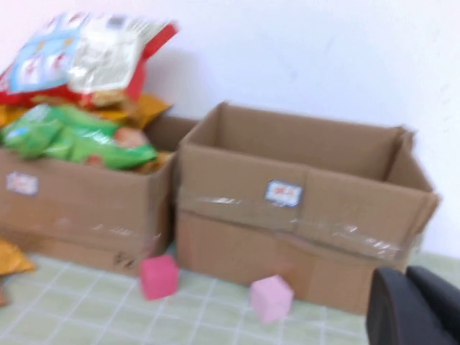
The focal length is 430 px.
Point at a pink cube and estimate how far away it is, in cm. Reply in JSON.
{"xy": [272, 295], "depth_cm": 47.3}
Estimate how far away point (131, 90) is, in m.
0.531
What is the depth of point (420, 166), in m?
0.477
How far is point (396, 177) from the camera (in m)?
0.544
